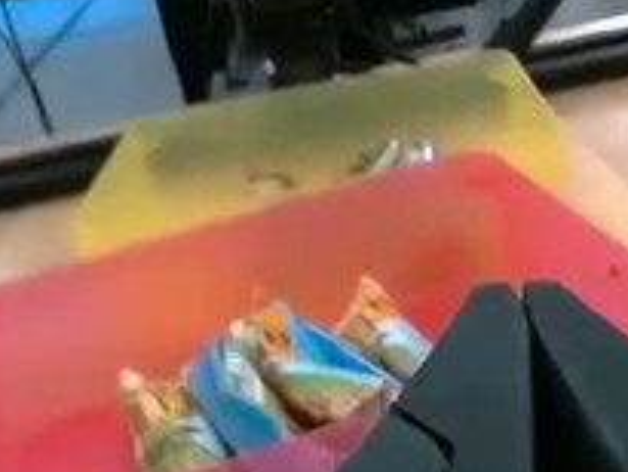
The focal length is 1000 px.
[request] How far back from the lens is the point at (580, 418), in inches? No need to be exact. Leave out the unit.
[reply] 3
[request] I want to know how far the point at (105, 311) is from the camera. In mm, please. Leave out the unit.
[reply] 465
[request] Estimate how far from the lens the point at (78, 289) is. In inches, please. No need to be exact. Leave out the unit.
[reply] 18
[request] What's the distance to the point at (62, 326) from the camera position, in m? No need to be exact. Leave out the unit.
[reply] 0.46
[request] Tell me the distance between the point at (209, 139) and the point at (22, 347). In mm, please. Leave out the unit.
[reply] 247
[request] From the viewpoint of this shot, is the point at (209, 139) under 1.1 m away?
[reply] yes
